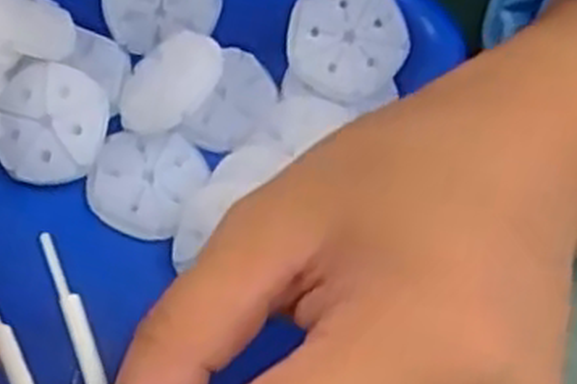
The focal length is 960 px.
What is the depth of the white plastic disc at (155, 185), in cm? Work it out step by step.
Endpoints: (176, 132), (118, 231)
True span ~ 3.7 cm
Span in pixels = sqrt((176 - 118)**2 + (231 - 132)**2) = 115 px
Distance = focal length * true span / span in pixels = 960 * 3.7 / 115 = 30.9 cm
